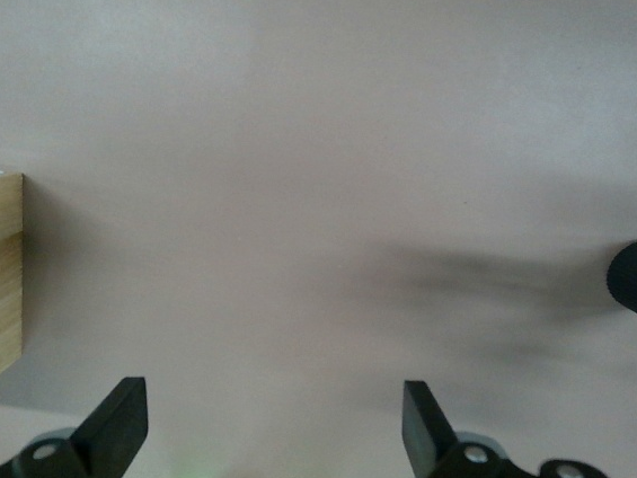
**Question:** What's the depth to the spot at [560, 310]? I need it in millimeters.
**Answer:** 582 millimeters

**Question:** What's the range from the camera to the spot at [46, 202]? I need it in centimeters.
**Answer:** 53.0 centimeters

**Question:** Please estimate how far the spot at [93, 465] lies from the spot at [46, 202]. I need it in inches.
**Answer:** 20.2 inches

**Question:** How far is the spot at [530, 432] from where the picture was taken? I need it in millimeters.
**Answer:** 632 millimeters

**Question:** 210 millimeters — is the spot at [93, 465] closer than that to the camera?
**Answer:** yes

